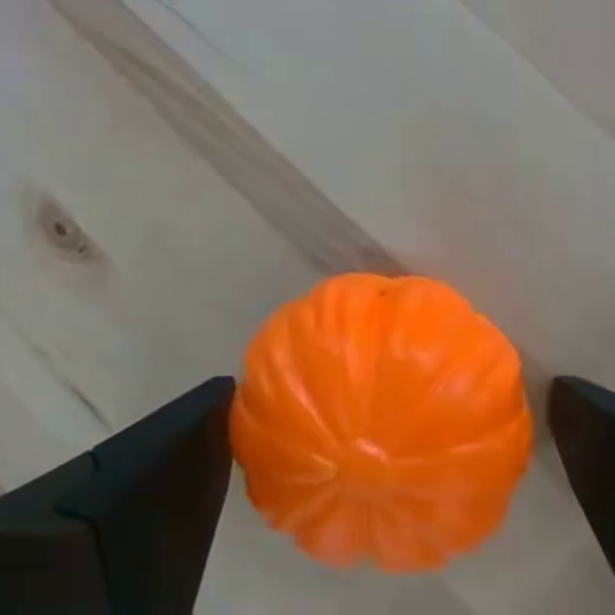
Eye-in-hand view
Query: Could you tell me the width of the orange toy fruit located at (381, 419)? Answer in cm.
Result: 5.0cm.
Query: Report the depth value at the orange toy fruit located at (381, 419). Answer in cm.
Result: 8.6cm.
